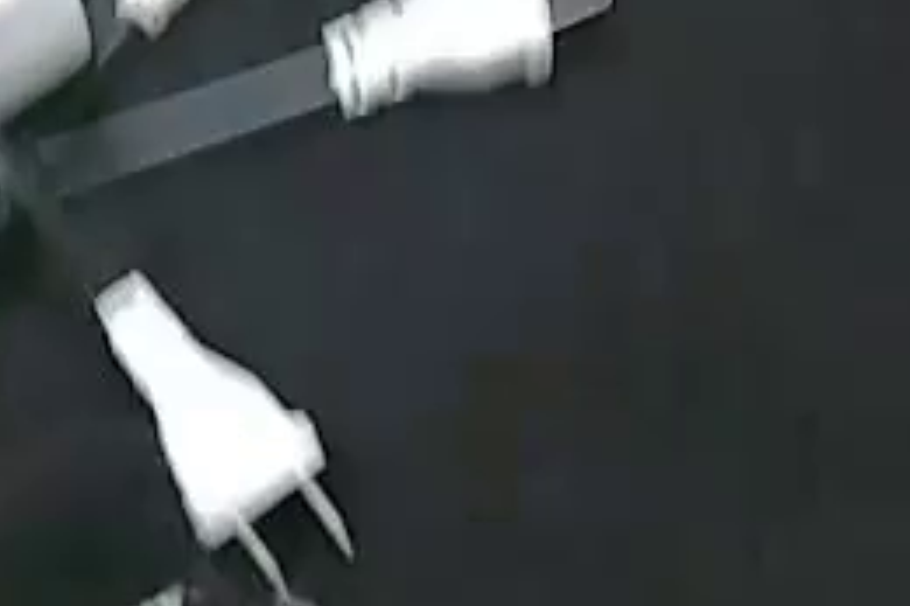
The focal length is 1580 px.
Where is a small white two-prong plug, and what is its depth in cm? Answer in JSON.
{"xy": [208, 411], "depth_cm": 25.8}
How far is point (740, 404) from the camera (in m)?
0.262
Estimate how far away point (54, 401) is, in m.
0.267
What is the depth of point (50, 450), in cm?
26.4
